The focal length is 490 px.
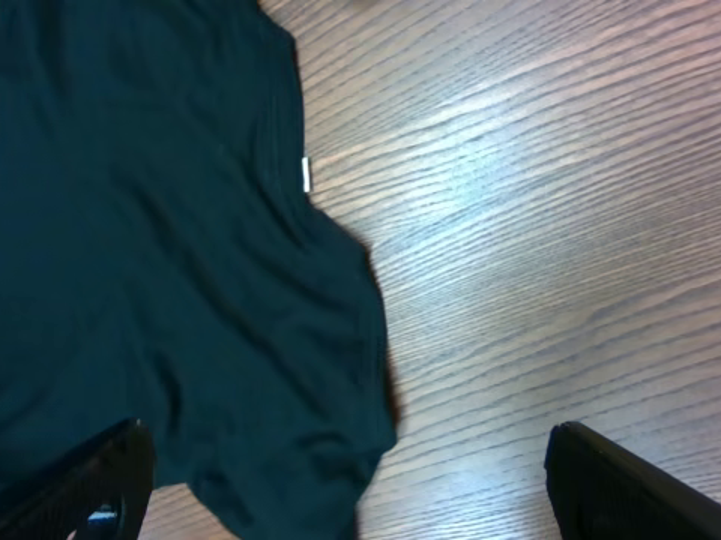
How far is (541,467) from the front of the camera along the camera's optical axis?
33.6 cm

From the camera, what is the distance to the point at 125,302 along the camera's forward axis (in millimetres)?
424

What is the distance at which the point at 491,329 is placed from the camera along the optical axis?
33.8 cm

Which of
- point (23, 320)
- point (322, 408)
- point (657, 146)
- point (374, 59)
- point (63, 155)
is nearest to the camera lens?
point (657, 146)

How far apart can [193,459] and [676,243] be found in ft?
1.314

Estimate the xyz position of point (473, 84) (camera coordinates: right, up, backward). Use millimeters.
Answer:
(76, 124, -327)

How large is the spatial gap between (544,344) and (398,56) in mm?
222

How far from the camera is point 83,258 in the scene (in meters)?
0.435

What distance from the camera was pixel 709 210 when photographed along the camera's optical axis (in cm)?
29.5

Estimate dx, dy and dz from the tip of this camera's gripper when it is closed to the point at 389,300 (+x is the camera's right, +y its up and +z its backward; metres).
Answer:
(0.024, 0.012, -0.262)

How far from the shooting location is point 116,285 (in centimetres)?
42.6

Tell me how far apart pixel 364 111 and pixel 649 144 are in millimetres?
186

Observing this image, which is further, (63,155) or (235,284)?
(63,155)

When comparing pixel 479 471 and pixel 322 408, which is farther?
pixel 322 408

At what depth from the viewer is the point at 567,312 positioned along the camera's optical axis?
323 millimetres

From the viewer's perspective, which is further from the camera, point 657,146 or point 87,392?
point 87,392

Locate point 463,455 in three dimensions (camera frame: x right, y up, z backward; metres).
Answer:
(0.074, -0.133, -0.351)

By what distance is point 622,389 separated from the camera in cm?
31.7

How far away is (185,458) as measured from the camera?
0.419m

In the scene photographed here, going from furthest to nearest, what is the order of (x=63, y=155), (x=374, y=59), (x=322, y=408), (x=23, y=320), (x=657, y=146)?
(x=23, y=320) → (x=63, y=155) → (x=322, y=408) → (x=374, y=59) → (x=657, y=146)

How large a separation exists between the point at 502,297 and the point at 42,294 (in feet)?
1.362

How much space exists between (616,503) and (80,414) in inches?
19.31

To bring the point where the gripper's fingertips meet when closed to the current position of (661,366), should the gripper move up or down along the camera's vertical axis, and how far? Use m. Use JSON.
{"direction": "down", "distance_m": 0.027}

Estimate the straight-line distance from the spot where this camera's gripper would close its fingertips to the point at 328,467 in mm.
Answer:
309

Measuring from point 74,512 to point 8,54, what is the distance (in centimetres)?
51.5

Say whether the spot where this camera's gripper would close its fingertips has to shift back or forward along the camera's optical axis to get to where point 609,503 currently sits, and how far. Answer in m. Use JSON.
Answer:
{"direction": "back", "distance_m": 0.020}

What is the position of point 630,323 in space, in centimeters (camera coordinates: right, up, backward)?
(17.1, -3.4, -31.3)
